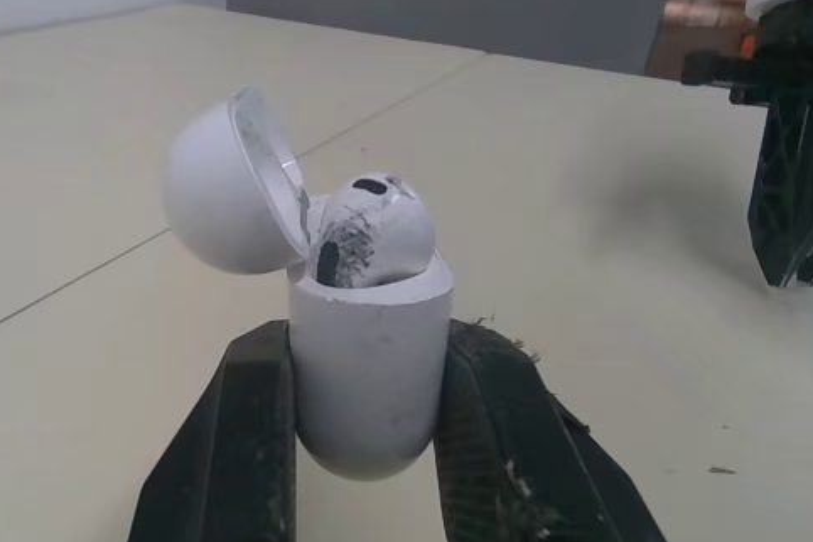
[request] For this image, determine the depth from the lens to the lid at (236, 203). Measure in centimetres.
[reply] Approx. 7.2 centimetres
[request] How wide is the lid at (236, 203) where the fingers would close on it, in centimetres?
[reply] Approx. 1.6 centimetres
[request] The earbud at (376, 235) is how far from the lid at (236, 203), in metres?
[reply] Approx. 0.016 metres
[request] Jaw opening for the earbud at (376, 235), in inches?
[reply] Approx. 0.5 inches
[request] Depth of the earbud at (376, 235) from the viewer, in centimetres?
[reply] Approx. 7.4 centimetres
